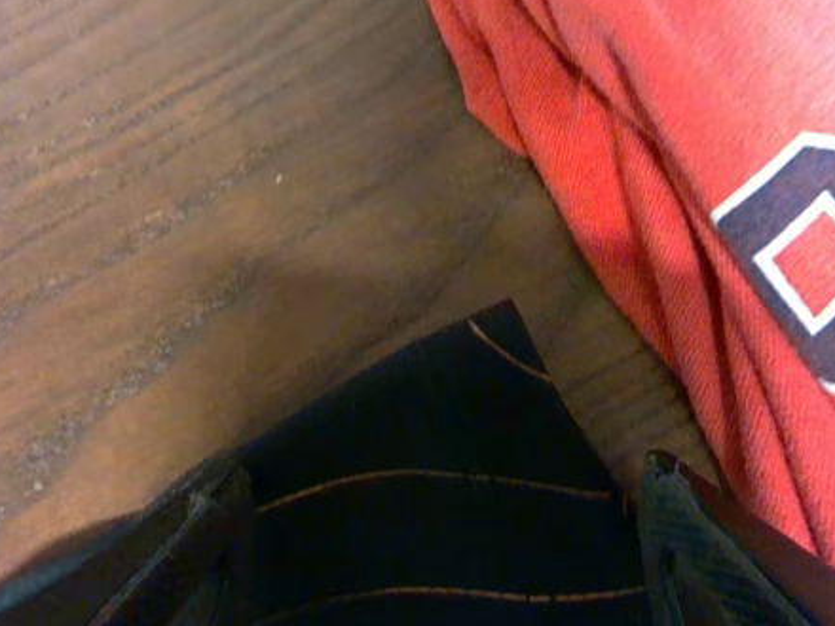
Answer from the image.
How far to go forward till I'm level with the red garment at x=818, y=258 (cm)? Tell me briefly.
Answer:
The red garment: 0.8 centimetres.
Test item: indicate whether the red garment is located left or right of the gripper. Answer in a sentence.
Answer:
It's right for the red garment.
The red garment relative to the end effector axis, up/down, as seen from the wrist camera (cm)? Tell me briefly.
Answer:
3.8 centimetres up in the tool frame.
